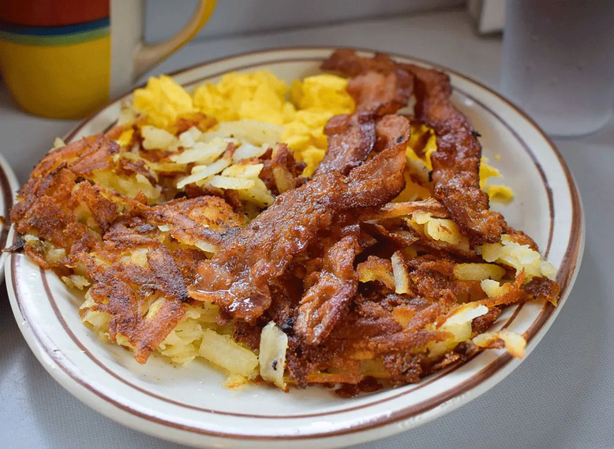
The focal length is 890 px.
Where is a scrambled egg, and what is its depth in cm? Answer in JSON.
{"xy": [286, 113], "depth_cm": 44.1}
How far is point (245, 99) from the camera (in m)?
0.441
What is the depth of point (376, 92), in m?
0.432
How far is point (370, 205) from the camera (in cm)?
34.1
